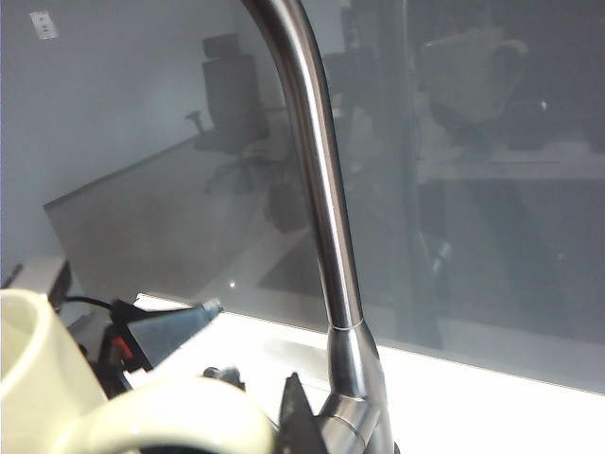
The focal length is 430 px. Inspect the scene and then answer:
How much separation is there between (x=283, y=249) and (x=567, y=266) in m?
0.22

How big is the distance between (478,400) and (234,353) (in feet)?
0.84

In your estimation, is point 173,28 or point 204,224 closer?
point 173,28

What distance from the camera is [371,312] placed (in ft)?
1.25

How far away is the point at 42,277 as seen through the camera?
270 millimetres

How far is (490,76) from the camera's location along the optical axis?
253mm

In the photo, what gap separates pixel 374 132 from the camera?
302mm

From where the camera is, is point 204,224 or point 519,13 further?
point 204,224

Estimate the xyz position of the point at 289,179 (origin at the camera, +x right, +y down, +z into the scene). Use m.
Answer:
(-0.015, -0.038, 0.354)

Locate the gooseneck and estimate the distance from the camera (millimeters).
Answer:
(322, 208), 256 millimeters

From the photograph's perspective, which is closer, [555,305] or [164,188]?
[555,305]

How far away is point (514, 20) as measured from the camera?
0.23 meters

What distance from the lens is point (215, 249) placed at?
0.44 meters

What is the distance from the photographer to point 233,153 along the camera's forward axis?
1.219 ft

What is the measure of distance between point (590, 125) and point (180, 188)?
338 millimetres

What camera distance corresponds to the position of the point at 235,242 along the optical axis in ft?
1.38

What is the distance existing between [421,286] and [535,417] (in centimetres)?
12.5

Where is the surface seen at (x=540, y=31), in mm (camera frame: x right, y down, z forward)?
(125, -104, 232)
